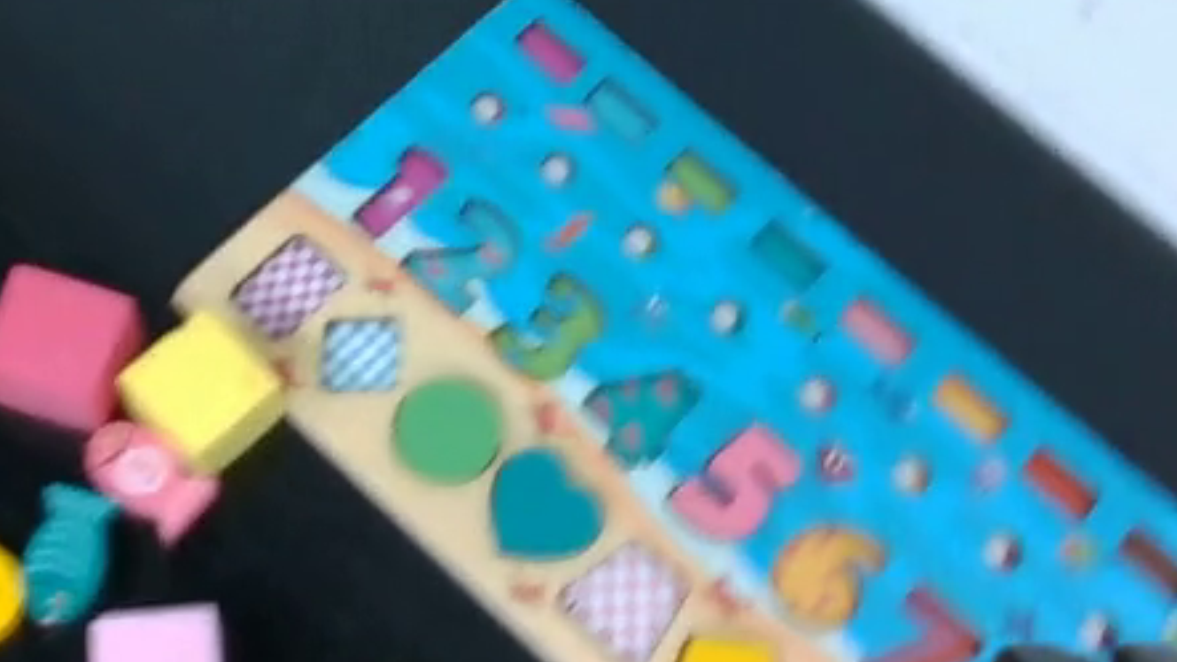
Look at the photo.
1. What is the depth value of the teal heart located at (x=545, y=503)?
50.0 centimeters
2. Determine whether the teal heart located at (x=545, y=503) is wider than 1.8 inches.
No
